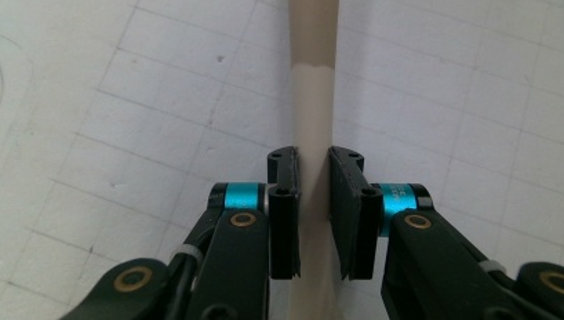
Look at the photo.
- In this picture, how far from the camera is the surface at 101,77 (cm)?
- ~12.3 cm
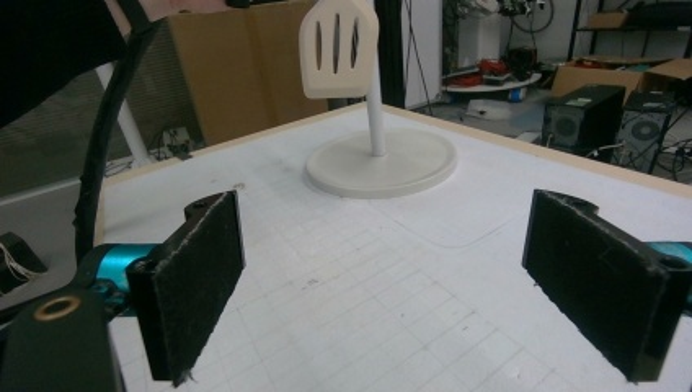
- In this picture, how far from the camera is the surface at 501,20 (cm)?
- ~301.5 cm
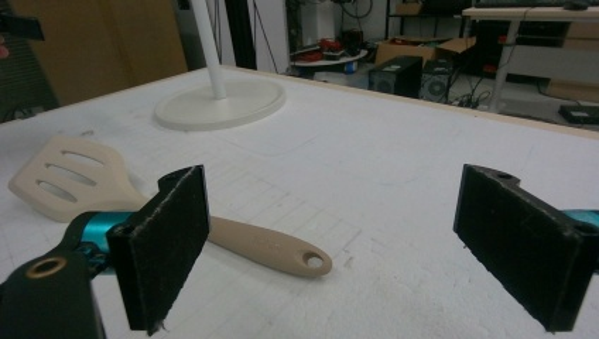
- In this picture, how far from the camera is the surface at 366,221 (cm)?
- ~24.0 cm
